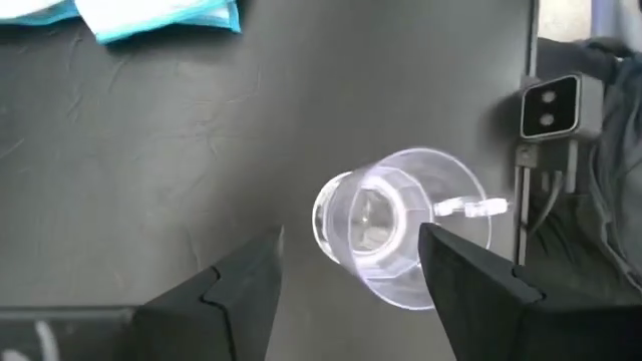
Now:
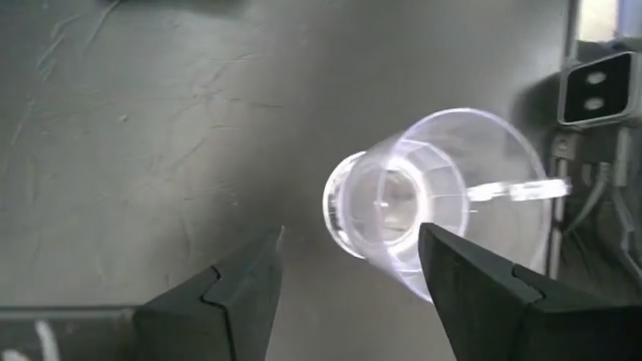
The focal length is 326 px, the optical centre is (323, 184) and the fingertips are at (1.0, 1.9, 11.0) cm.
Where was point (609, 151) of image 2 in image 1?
[564, 160]
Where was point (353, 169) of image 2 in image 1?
[337, 190]
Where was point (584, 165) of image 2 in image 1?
[543, 173]
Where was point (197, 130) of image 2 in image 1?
[198, 163]
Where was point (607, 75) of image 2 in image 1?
[557, 95]
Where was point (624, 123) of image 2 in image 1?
[573, 137]
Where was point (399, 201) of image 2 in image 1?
[377, 214]
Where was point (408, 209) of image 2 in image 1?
[385, 221]
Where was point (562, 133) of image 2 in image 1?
[524, 144]
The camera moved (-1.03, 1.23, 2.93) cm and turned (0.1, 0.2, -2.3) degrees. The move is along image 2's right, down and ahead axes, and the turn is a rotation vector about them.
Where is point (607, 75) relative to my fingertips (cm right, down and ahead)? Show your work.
Same point in image 1: (557, 95)
Lens distortion: small
With the camera's turn undone = (557, 95) rotated by (-0.1, -0.2, 2.3) degrees = (559, 105)
Disparity in x = 559 - 607 = -48 px
Pixels from centre = 559 - 323 = 236 px
Depth = (focal length * move right - pixels from centre * move ahead) / disparity = (326 * (-1.03) - 236 * 2.93) / (-48) = (-335.78 - 691.48) / (-48) = -1027.26 / (-48) = 21.4 cm
Right of the camera: about 18.9 cm
Down from the camera: about -7.3 cm
From the fingertips = (right, down, depth) - fingertips = (18.9, -7.3, 21.4) - (1.0, 1.9, 11.0) = (17.9, -9.2, 10.4) cm
Would closing now pinch that exact spot? no
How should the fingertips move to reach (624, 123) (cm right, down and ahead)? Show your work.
Same point in image 1: (573, 137)
Lens distortion: small
With the camera's turn undone = (573, 137) rotated by (-0.1, -0.2, 2.3) degrees = (573, 148)
Disparity in x = 573 - 624 = -51 px
Pixels from centre = 573 - 323 = 250 px
Depth = (focal length * move right - pixels from centre * move ahead) / disparity = (326 * (-1.03) - 250 * 2.93) / (-51) = (-335.78 - 732.5) / (-51) = -1068.28 / (-51) = 20.9 cm
Right of the camera: about 19.5 cm
Down from the camera: about -4.0 cm
From the fingertips = (right, down, depth) - fingertips = (19.5, -4.0, 20.9) - (1.0, 1.9, 11.0) = (18.5, -5.9, 9.9) cm
Would closing now pinch that exact spot? no
